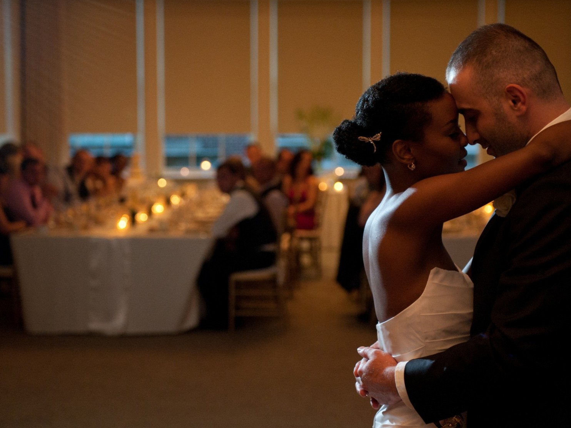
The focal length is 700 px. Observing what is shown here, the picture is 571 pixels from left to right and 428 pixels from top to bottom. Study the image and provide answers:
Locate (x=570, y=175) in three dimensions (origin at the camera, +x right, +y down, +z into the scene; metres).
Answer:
(0.47, -0.06, 1.16)

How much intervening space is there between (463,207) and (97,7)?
39.9 feet

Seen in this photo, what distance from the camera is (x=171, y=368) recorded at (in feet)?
14.2

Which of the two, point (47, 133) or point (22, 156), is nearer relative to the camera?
point (22, 156)

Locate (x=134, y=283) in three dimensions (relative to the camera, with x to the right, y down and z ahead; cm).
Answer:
(-109, 50, 503)

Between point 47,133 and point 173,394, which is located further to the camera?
point 47,133

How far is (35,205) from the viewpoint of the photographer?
20.6 feet

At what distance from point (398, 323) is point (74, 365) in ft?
11.2

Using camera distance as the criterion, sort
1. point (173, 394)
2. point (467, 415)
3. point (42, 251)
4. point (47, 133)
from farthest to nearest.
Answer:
point (47, 133) > point (42, 251) > point (173, 394) > point (467, 415)

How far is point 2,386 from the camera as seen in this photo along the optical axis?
3.96m

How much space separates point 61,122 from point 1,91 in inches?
61.9

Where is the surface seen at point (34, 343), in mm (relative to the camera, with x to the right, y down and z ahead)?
(-1747, 904, 4860)

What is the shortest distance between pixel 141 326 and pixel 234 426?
1.91m

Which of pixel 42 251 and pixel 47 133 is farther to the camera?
pixel 47 133

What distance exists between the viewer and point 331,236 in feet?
32.7

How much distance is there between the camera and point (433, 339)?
4.62ft

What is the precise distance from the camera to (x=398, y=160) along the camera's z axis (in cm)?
142

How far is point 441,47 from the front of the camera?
11.6 m

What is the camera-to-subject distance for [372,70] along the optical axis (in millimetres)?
12134

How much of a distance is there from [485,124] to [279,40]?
11161 millimetres

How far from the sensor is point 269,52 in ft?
39.8

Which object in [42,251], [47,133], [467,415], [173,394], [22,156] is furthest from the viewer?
[47,133]

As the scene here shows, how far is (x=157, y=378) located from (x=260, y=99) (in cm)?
860
